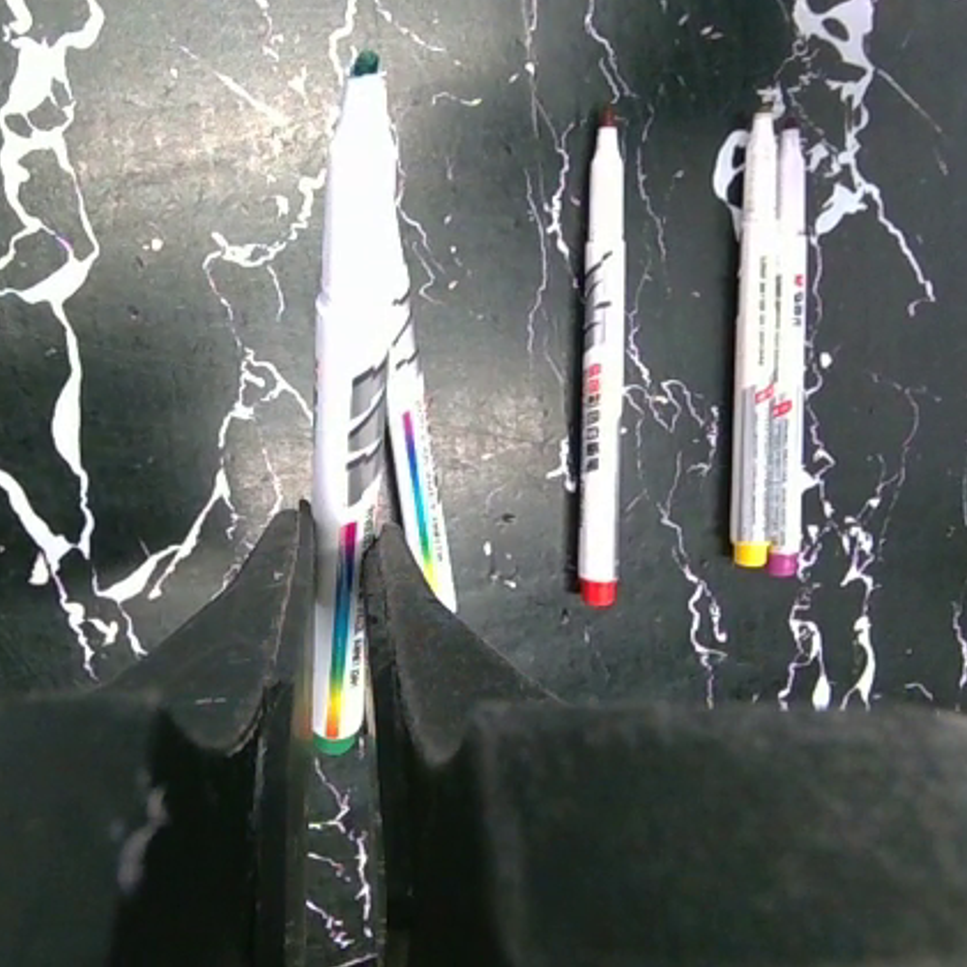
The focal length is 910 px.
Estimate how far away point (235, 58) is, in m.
0.21
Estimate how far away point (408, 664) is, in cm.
8.7
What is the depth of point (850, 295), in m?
0.27
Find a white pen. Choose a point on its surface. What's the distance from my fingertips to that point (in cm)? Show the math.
Where the fingertips would meet: at (341, 537), depth ≈ 14.9 cm
White pen: at (606, 180), depth ≈ 23.5 cm
Ahead = object depth − fingertip depth = 23.5 − 14.9 = 8.6 cm
Right of the fingertips ≈ 6.8 cm
Down from the fingertips ≈ -8.2 cm
Distance = √(ahead² + right² + down²) = √(8.6² + 6.8² + (-8.2)²) = 13.7 cm
